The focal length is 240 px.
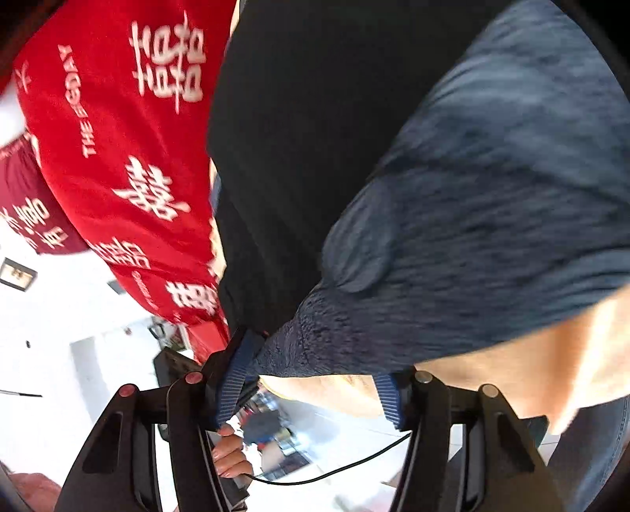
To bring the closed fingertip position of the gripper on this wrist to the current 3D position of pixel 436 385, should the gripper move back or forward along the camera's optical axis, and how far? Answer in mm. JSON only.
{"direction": "back", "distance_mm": 63}

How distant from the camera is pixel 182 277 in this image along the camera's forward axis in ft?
3.139

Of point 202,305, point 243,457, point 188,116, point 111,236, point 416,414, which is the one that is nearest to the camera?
point 416,414

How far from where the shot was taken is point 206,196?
22.07 inches

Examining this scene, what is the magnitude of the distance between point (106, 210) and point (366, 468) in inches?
80.17

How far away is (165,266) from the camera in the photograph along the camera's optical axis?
0.840 m

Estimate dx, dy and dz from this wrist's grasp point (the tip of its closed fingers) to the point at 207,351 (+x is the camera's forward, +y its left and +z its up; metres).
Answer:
(1.184, 0.614, -0.461)

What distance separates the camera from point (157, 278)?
0.963 m

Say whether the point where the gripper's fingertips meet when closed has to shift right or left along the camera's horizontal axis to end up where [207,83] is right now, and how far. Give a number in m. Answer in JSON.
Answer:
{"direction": "left", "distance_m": 0.173}

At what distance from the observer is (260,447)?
2919 millimetres

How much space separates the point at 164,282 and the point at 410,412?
119.4cm

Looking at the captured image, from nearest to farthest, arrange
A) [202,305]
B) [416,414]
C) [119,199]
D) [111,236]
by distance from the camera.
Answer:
[416,414] < [119,199] < [111,236] < [202,305]

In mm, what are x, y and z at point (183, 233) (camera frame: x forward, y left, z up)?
(641, 370, 104)

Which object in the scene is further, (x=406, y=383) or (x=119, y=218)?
(x=119, y=218)

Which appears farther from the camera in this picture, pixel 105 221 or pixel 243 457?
pixel 105 221

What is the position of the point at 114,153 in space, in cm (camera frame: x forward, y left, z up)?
(36.6, 43.6, 25.8)

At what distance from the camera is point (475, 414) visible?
0.054 m

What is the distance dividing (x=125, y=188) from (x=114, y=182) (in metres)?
0.037

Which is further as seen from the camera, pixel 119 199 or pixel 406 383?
pixel 119 199

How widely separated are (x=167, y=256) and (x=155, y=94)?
589 millimetres

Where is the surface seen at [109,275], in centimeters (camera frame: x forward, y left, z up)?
(121.2, 133.1, -4.1)

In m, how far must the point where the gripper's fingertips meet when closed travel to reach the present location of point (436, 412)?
0.083

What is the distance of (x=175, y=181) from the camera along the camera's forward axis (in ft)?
1.551

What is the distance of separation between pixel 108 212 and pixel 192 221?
0.910 ft

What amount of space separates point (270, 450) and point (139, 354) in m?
2.414

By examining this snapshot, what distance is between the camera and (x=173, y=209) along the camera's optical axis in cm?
54.7

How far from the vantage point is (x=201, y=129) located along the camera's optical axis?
0.382 m
